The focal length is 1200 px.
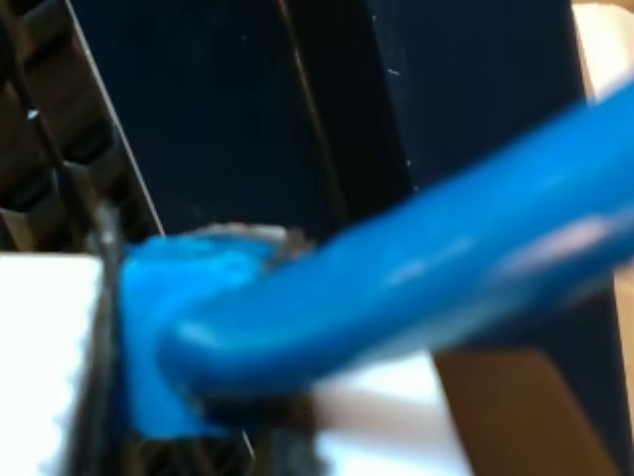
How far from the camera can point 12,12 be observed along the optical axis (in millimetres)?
366

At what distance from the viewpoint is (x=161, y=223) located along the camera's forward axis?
1.469 feet

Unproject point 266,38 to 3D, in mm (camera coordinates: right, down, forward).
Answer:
(-20, -76, 468)

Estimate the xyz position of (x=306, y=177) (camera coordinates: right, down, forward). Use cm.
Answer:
(-0.5, -2.5, 50.9)

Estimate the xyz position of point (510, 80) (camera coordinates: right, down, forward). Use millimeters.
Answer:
(74, -61, 480)

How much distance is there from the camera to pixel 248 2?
456 millimetres

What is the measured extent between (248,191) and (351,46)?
0.075 meters

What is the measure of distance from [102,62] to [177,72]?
1.45 inches

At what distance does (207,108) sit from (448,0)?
103mm

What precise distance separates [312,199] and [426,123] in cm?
6.0

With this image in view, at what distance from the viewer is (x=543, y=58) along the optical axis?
18.22 inches

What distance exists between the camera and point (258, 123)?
479 mm

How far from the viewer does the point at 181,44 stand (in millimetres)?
435

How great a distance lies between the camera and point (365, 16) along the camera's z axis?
1.654 feet

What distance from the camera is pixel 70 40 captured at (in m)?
0.387

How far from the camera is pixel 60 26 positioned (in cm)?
38.1
